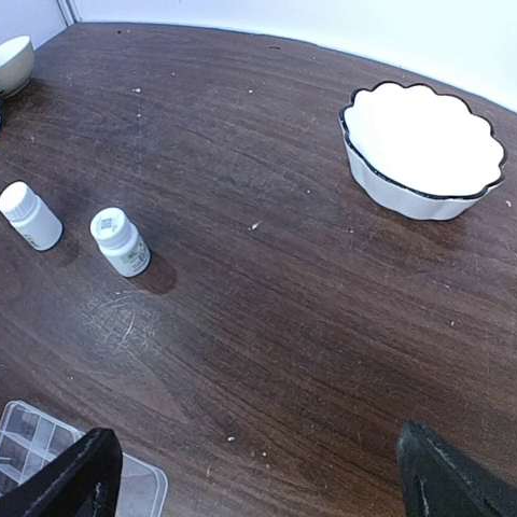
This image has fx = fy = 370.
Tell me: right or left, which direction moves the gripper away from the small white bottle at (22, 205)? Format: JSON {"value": "right"}
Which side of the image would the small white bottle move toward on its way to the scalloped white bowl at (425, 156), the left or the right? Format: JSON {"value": "right"}
